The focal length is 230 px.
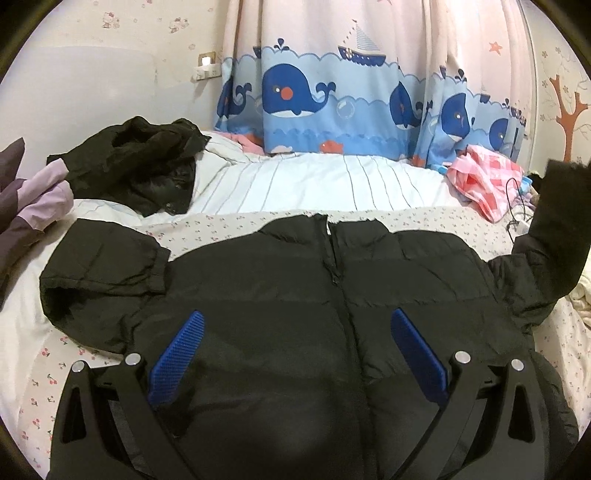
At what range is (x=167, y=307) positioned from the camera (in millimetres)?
226

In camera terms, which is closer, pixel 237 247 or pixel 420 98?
pixel 237 247

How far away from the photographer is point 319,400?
156 millimetres

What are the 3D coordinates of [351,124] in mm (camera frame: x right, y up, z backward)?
(220, 490, -797)

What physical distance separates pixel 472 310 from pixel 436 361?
0.271m

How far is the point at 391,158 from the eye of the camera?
0.868m

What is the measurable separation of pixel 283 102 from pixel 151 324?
84.5 cm

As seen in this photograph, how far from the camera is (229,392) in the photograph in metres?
0.156

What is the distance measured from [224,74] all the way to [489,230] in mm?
1092

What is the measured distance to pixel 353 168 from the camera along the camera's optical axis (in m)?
0.709

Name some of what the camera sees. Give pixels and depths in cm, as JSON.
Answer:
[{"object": "black jacket", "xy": [281, 295], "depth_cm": 28.4}]

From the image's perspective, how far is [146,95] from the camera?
0.735 metres

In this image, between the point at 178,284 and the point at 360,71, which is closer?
the point at 178,284

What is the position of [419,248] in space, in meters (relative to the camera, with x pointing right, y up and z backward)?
(0.218, -0.002, -0.363)

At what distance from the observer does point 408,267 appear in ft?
1.097

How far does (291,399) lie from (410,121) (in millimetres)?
1103

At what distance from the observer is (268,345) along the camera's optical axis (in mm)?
213

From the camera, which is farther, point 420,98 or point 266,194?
point 420,98
